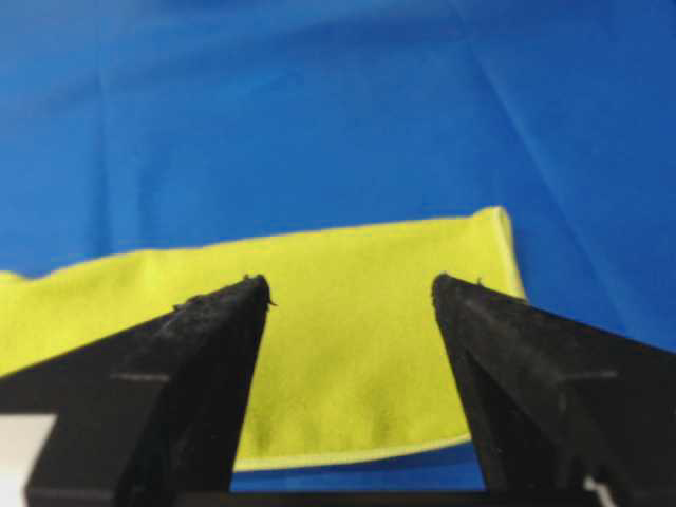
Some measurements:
nearer the camera? the spot at pixel (238, 49) or the spot at pixel (669, 218)
Answer:
That's the spot at pixel (669, 218).
How far is the spot at pixel (474, 198) from where the picture was taken, in millimeters?
Answer:
I'd estimate 418 millimeters.
Distance of the spot at pixel (474, 198) relative to the spot at pixel (669, 218), in millimeters?
Answer:
approx 111 millimeters
Which is farther from the spot the photo was taken from, the spot at pixel (129, 93) or the spot at pixel (177, 201)?
Answer:
The more distant is the spot at pixel (129, 93).
what depth is the spot at pixel (213, 111) at
Measure in millimeters.
Answer:
Roughly 483 millimeters from the viewpoint.
Give an estimate of the distance between the spot at pixel (545, 77) and the spot at pixel (177, 201). Measure in millimeters.
Answer:
Looks like 265 millimeters.
